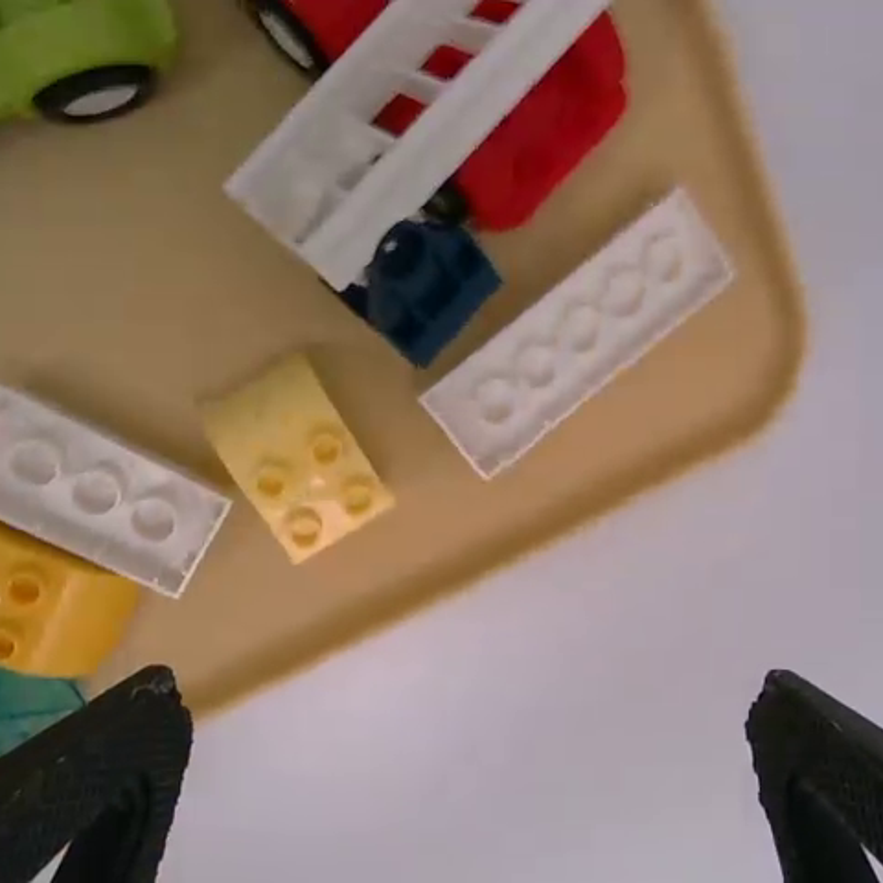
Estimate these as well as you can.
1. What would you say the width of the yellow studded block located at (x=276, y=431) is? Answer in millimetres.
31
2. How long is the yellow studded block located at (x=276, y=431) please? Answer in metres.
0.048
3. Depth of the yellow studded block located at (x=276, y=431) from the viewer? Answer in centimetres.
18.9
